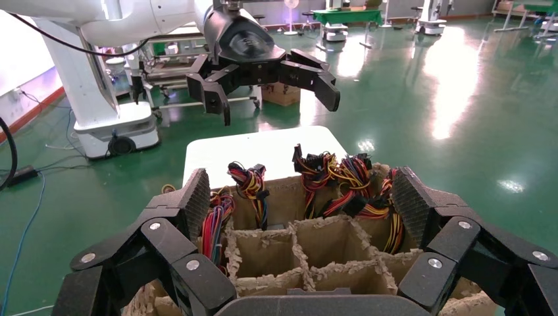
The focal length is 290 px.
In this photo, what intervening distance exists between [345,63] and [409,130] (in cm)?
230.0

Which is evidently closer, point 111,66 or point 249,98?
point 249,98

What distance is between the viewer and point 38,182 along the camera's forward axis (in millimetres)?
2212

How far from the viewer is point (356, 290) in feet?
1.249

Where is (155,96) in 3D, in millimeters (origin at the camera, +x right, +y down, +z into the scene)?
(-1601, -817, 3644)

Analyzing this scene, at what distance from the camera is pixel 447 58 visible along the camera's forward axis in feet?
15.573

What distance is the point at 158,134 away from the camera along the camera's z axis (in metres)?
2.588

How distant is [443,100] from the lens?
3375 mm

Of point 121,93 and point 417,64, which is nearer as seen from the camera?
point 121,93

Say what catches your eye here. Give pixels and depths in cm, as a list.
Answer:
- cardboard box (296, 230): 42.2 cm

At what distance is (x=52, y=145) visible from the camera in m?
2.695

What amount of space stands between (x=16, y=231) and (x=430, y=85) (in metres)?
4.407

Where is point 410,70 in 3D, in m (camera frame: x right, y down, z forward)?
(1.958, -1.365, 4.309)

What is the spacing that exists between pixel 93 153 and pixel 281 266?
2.497 metres

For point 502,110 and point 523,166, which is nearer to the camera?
point 523,166

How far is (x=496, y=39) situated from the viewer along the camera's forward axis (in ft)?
18.765

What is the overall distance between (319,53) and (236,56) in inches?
209.62

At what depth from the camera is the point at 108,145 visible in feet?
7.753
